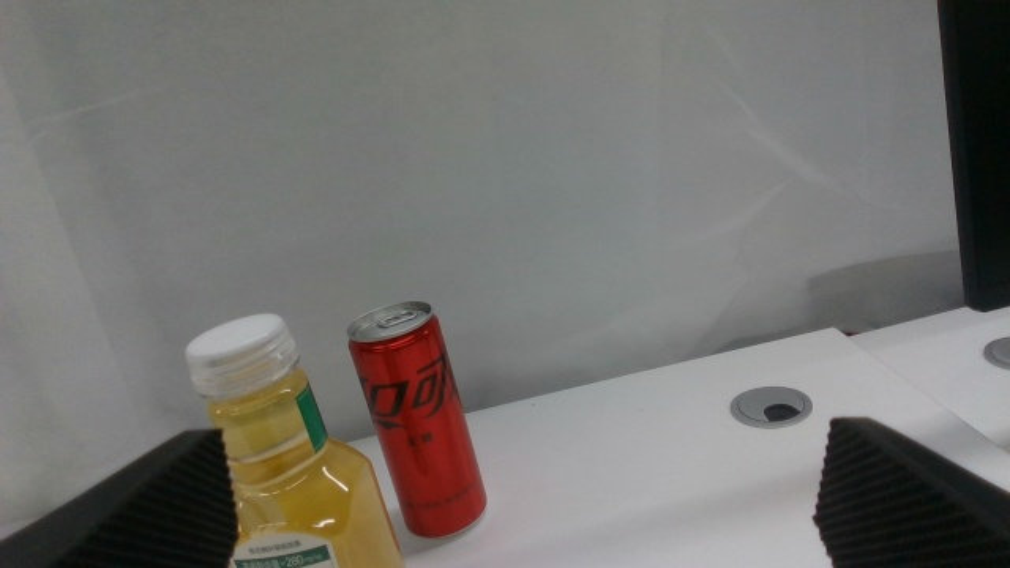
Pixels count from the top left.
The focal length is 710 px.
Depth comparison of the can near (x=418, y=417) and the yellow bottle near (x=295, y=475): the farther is the can.
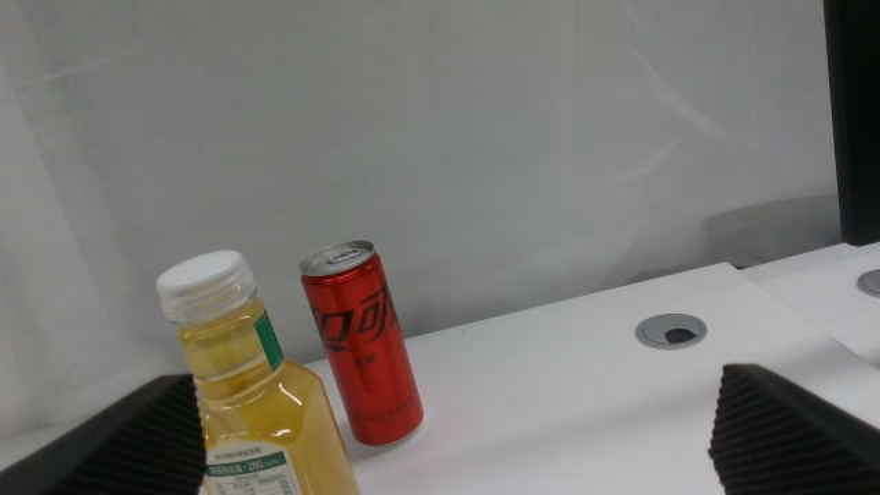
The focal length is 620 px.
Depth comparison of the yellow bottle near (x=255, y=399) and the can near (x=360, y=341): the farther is the can.
